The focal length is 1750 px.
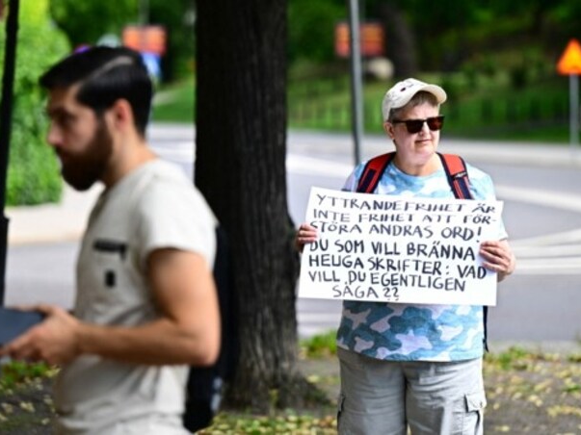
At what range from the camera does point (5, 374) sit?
1051 cm

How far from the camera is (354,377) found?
5.69 metres

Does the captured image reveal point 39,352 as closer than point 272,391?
Yes

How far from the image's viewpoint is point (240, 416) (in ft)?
29.7

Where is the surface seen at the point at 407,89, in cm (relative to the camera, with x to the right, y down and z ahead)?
(37, -41, 561)

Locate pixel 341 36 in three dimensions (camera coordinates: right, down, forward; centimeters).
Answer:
(194, -690, 6642)

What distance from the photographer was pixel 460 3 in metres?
64.9

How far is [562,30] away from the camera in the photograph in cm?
6842

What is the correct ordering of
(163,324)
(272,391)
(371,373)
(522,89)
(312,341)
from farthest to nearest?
(522,89)
(312,341)
(272,391)
(371,373)
(163,324)

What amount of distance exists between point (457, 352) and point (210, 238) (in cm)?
204

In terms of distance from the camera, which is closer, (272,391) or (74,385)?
(74,385)

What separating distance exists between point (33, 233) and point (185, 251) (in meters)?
18.3

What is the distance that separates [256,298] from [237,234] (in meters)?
0.36

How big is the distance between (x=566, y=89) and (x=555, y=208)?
31536 millimetres

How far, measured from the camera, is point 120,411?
3.73 metres

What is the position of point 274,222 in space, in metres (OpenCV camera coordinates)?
(-0.09, 0.03, 9.30)

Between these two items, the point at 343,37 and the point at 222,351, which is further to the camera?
the point at 343,37

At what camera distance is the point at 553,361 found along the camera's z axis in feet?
36.5

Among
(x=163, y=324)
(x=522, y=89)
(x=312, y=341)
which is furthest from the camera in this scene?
(x=522, y=89)

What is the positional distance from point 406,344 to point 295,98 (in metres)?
66.7

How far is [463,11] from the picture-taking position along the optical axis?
6754cm

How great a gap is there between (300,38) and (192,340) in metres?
73.9

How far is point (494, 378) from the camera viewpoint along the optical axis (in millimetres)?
10196
